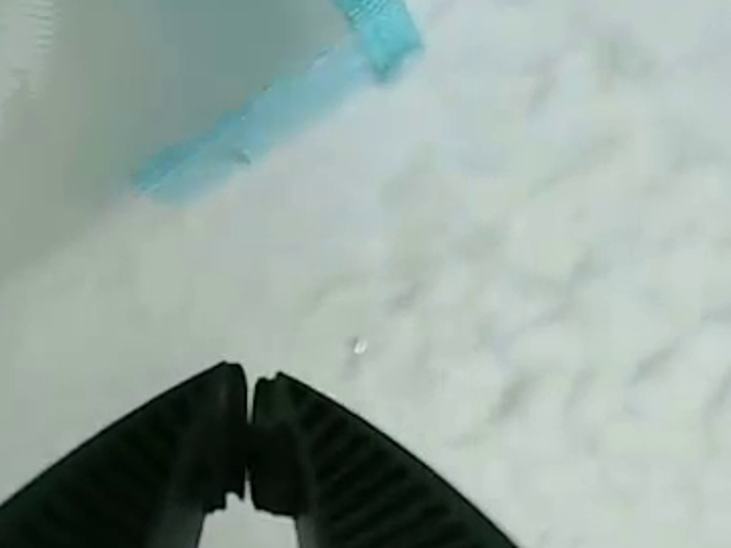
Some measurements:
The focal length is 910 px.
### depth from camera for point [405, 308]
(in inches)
Estimated at 8.6 inches.

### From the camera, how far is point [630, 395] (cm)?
Around 21.8 centimetres.

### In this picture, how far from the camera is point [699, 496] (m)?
0.218 metres or so.

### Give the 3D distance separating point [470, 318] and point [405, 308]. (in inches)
approx 0.6 inches

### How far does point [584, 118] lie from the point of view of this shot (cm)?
Around 21.8 centimetres.

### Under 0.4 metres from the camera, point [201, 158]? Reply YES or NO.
YES

